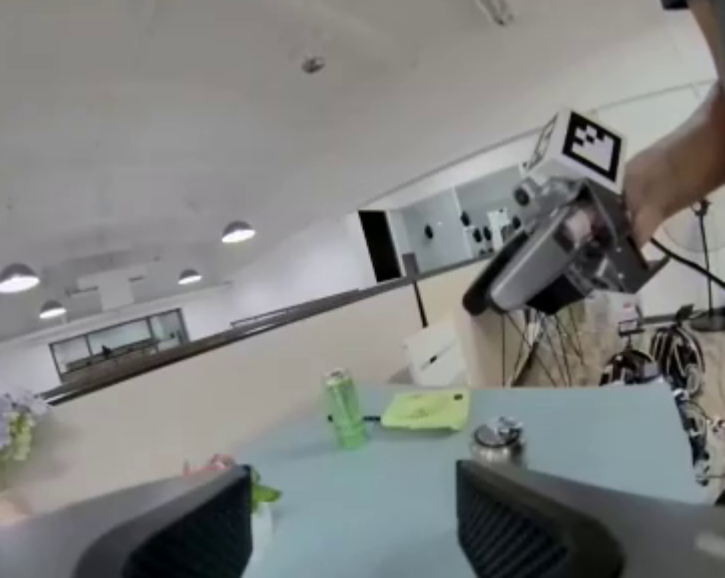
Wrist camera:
Length of the straight line joining the spot at pixel [147, 135] and the spot at pixel [137, 419]? Measure in feet.
12.1 ft
Which is nearer to the camera, would you say: the spot at pixel [419, 485] or the spot at pixel [127, 369]?
the spot at pixel [419, 485]
What's the length of the vector from the spot at pixel [271, 279] to the spot at pixel [93, 239]? Measure in feet.
10.7 ft
From where this photo was taken, how far away is the spot at pixel [409, 313]? Measure in feet.
4.2 ft
What's the z-distance of the spot at pixel [137, 419] from the camera? Measure in feet.
1.6 ft
